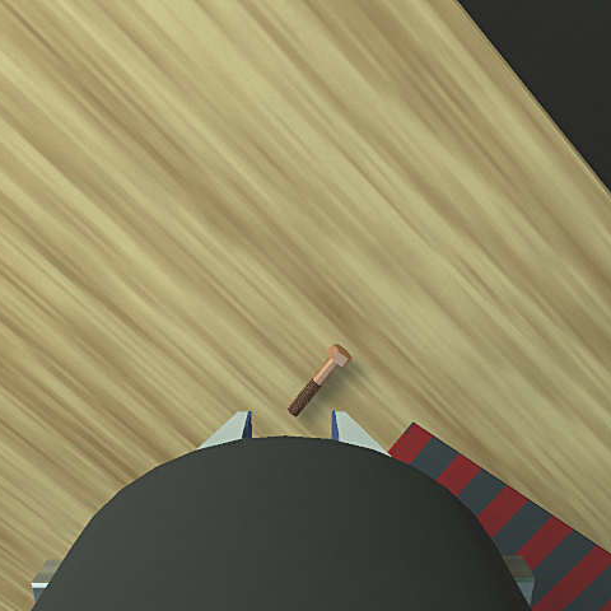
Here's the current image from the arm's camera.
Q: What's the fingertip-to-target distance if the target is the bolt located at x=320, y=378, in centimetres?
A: 4.8
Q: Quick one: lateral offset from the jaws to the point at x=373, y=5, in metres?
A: right 0.030
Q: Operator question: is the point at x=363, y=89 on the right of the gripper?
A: yes
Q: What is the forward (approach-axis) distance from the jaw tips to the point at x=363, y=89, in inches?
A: 2.2
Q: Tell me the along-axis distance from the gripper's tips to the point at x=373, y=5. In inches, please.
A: 2.2
